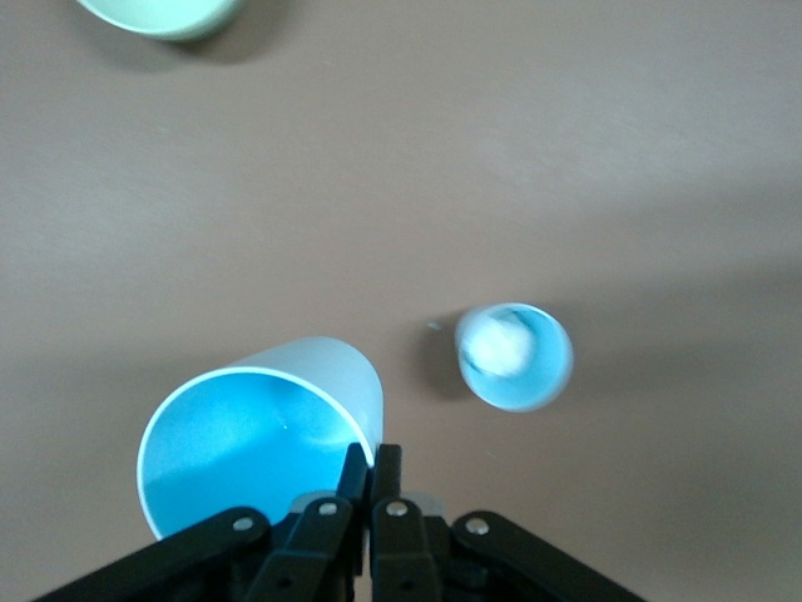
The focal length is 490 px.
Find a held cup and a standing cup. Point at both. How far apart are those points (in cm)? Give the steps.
Held cup: pixel (257, 433), depth ≈ 20.2 cm
Standing cup: pixel (515, 355), depth ≈ 40.1 cm
Gap in the image plane ≈ 15.3 cm
Depth gap = 40.1 − 20.2 = 19.9 cm
Straight-line distance = √(gap in the image plane² + depth gap²) = √(15.3² + 19.9²) = 25.1 cm
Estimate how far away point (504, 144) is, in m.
0.407
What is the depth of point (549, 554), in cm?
10.0
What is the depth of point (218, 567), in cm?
10.1
